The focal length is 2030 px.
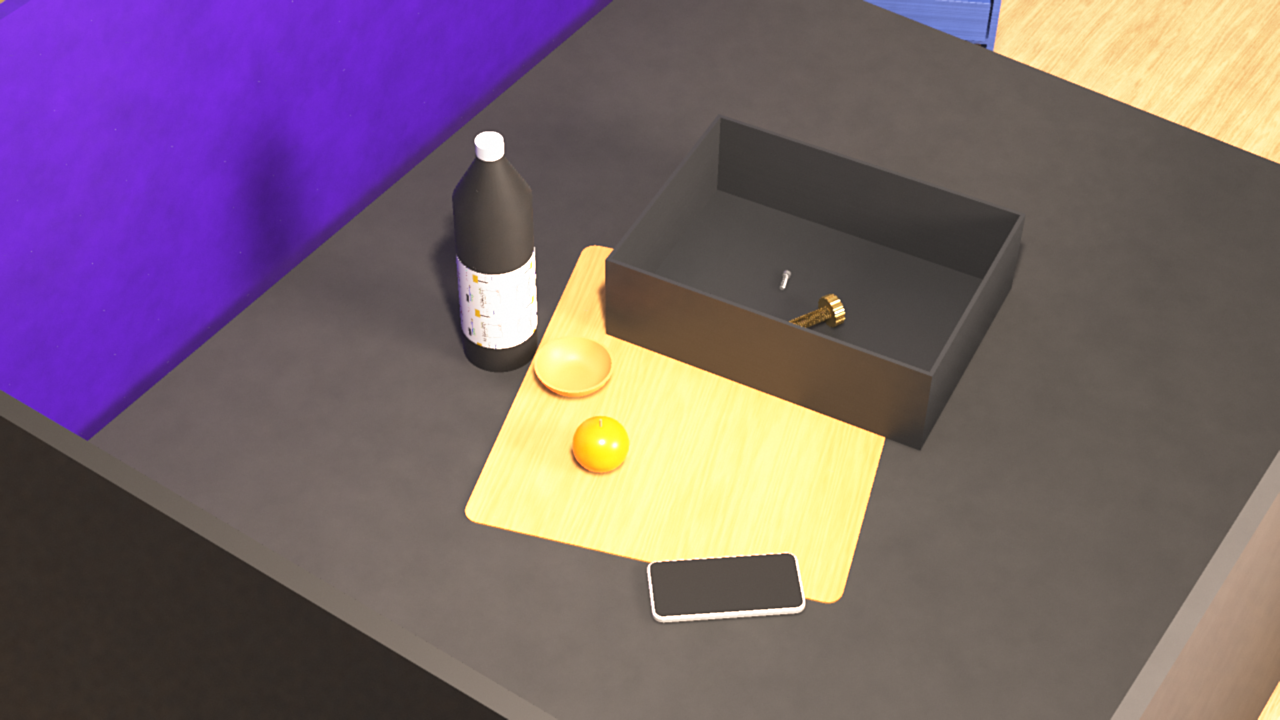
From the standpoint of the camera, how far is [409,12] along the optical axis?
251.5 centimetres

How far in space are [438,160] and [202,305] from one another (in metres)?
0.394

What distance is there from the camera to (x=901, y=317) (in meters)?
2.430

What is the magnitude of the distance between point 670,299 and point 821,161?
30.1 cm

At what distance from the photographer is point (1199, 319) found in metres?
2.441

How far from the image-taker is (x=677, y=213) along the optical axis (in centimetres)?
248.3

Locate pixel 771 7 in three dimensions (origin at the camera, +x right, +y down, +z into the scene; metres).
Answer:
(0.186, -0.499, 2.877)

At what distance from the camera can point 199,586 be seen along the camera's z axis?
1.605 m

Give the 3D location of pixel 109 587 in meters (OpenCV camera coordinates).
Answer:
(-0.448, 0.192, 1.716)

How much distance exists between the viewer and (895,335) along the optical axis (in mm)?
2408

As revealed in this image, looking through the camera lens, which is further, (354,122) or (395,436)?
(354,122)

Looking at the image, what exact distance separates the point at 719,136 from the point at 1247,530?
0.914m

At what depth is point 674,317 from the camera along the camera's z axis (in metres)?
2.332

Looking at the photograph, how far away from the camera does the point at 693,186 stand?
8.211 feet

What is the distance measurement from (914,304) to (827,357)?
23.5 centimetres

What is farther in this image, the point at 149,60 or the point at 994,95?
the point at 994,95

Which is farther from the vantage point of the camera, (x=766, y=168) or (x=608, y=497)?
(x=766, y=168)
